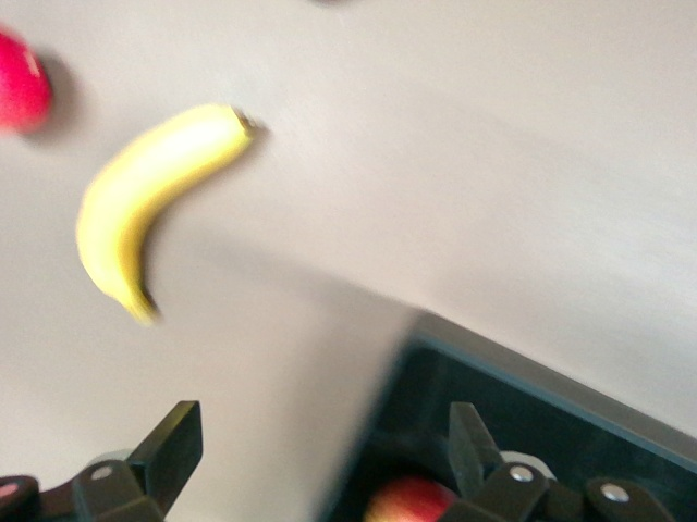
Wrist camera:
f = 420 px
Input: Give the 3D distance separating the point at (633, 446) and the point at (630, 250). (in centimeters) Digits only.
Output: 14.3
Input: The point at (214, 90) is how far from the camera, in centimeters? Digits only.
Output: 32.8
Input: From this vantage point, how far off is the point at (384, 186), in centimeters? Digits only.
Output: 31.3
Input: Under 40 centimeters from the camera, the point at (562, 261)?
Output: yep
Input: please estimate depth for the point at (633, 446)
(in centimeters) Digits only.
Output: 30.3
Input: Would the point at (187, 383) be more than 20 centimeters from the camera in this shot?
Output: yep
